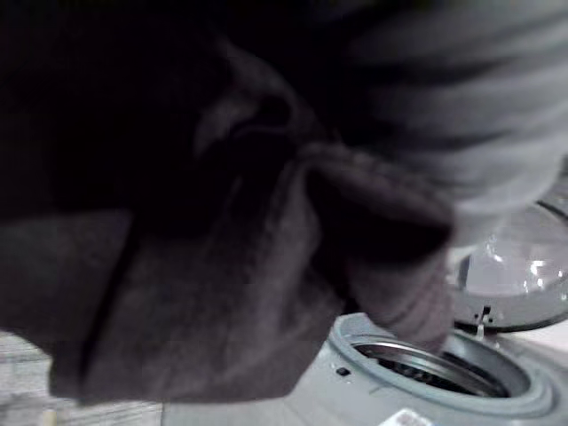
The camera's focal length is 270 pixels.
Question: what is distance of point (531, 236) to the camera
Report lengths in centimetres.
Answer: 55.2

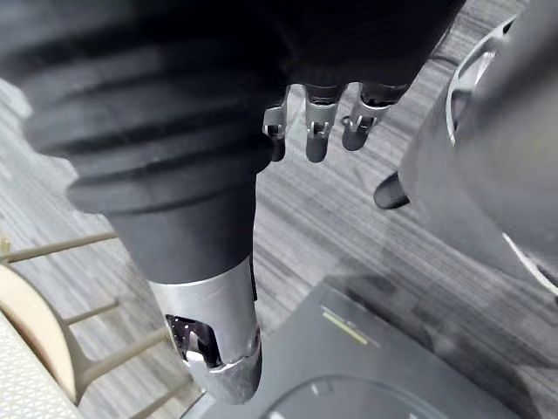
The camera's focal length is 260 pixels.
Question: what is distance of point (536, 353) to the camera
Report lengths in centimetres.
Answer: 51.8

